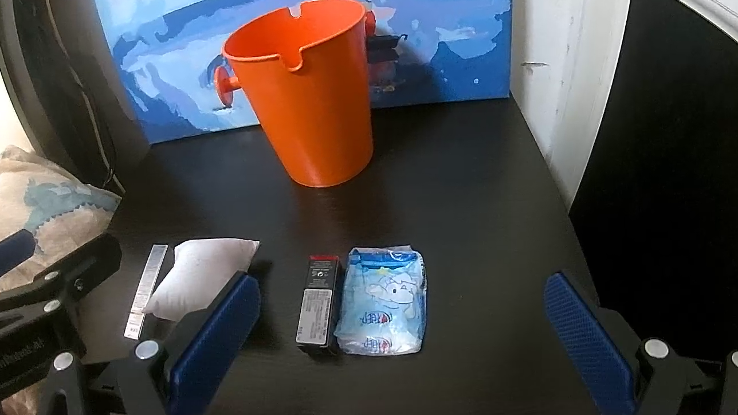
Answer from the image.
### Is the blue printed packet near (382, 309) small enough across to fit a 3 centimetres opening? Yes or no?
no

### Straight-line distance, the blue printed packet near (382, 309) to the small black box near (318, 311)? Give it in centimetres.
I get 4.2 centimetres.

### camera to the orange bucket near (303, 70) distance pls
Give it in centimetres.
About 22.6 centimetres.

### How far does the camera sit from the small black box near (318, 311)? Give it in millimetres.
Looks like 217 millimetres.

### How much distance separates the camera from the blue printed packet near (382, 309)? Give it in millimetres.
Depth: 222 millimetres.

